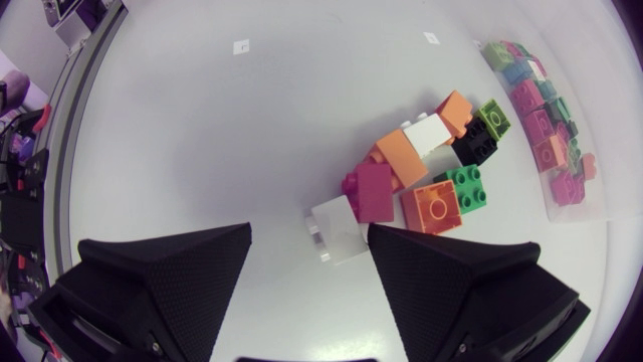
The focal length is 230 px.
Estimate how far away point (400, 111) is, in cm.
16.6
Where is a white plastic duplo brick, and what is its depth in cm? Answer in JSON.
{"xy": [427, 134], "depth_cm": 12.7}
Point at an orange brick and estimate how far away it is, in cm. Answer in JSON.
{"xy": [392, 151], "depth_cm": 12.3}
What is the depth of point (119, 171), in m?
0.147
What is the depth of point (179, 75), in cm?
17.3
